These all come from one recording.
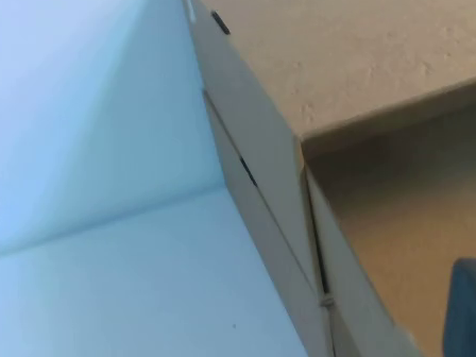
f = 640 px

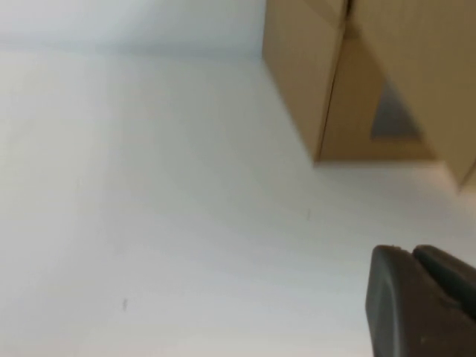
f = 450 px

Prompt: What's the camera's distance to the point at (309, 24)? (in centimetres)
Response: 38.0

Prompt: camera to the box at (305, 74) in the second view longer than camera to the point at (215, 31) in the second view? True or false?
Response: False.

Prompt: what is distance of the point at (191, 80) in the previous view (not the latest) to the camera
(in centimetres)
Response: 64.0

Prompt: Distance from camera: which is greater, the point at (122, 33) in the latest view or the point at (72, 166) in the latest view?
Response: point at (122, 33) in the latest view

